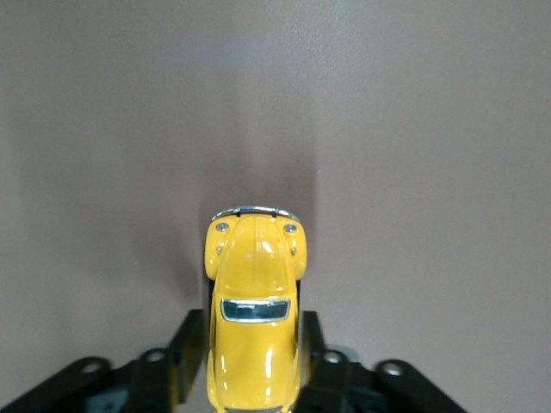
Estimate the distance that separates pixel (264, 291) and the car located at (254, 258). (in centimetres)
1.4 cm
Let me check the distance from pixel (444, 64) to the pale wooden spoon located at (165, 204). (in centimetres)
I can't tell, because I don't see any pale wooden spoon.
